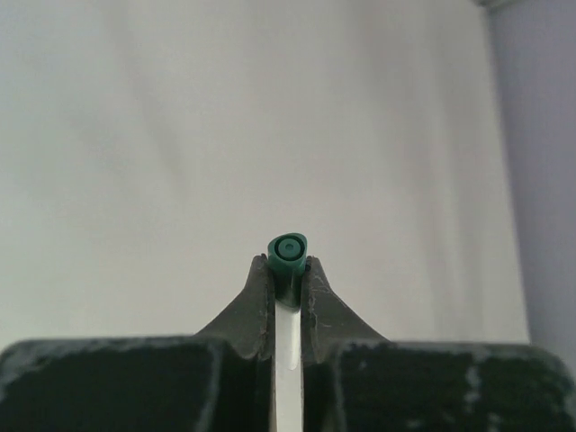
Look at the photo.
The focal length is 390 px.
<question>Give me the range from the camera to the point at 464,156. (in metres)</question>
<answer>0.62 metres</answer>
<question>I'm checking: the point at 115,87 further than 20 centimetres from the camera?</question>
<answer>yes</answer>
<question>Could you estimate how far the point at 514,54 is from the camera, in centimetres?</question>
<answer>75 centimetres</answer>
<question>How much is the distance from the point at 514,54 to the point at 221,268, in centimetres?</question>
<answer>76 centimetres</answer>
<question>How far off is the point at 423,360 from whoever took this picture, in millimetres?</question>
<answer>33 millimetres</answer>
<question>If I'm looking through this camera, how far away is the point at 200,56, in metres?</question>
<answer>0.32 metres</answer>
